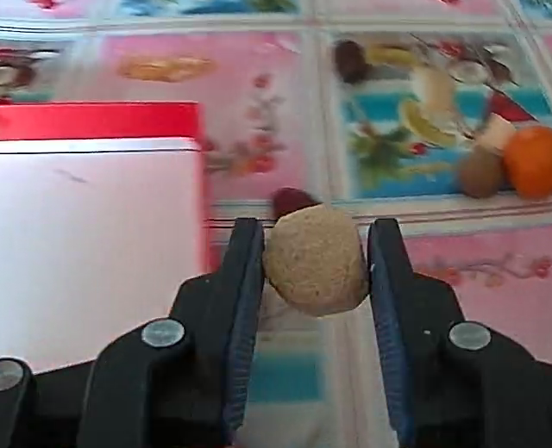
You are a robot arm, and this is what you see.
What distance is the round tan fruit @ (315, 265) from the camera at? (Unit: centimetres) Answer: 11.5
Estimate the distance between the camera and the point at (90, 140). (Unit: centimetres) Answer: 24.6
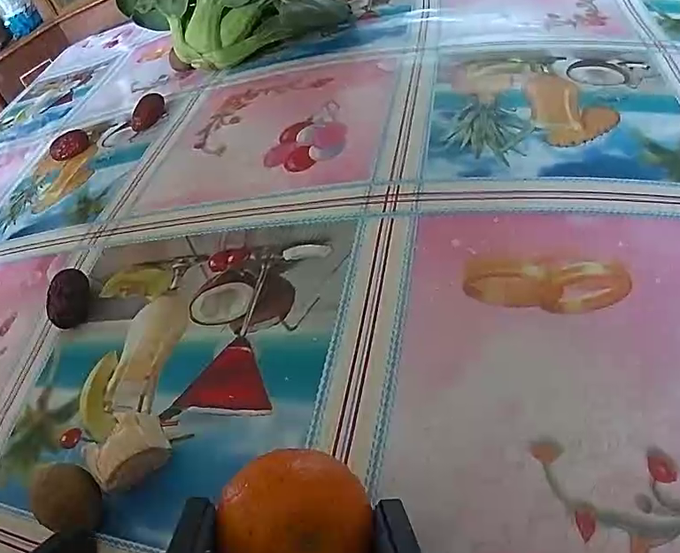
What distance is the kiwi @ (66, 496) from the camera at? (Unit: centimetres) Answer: 13.1
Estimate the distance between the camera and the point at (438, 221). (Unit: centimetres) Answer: 19.2
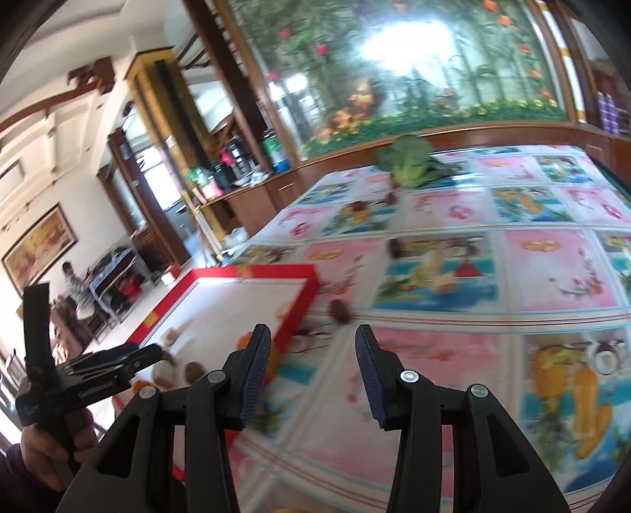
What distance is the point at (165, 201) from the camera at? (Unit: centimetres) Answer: 367.9
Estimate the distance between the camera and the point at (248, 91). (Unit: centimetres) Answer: 137.0
